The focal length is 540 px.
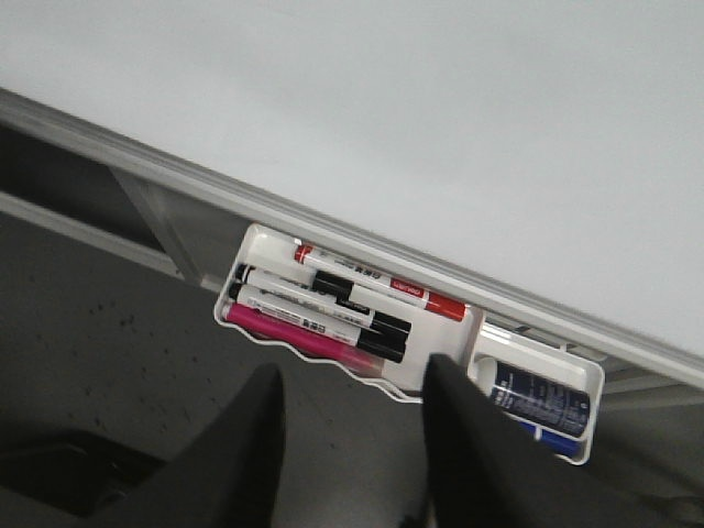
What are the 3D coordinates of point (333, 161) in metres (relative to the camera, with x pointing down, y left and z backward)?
(-0.045, 0.011, -0.265)

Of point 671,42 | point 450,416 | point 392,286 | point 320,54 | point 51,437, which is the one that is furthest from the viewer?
point 51,437

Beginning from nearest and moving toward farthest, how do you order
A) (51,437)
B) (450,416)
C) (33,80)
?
(450,416) → (33,80) → (51,437)

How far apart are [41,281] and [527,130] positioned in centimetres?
111.1

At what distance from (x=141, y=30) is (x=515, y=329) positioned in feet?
1.18

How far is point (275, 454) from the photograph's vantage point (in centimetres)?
9.9

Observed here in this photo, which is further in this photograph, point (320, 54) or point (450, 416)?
point (320, 54)

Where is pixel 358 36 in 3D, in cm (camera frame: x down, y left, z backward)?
(-8.9, -0.1, -22.4)

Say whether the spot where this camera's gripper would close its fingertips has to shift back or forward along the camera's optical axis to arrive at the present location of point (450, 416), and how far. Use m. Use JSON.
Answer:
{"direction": "back", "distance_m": 0.025}

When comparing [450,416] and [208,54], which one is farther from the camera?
[208,54]

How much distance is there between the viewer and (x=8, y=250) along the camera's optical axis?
43.07 inches

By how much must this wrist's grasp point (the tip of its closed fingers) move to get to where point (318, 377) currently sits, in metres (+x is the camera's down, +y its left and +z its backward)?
(0.220, 0.077, -0.968)

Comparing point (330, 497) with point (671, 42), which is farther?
point (330, 497)

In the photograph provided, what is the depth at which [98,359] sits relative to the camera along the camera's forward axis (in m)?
1.05

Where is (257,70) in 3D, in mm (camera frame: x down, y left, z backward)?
(-82, 45, -245)

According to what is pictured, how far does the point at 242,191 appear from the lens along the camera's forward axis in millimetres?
289

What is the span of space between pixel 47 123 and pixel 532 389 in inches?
15.28

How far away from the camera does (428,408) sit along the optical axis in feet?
0.36

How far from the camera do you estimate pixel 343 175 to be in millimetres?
268

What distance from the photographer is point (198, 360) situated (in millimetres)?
1070

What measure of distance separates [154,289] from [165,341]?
0.11 meters

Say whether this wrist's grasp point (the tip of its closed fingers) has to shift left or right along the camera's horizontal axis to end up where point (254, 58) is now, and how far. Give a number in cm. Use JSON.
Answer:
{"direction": "left", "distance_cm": 4.6}

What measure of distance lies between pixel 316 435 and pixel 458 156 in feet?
2.97

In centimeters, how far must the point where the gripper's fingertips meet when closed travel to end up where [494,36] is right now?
15.8

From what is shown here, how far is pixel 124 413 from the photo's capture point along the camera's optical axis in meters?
1.03

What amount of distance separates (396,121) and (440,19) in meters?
0.05

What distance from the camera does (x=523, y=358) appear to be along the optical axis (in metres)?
0.47
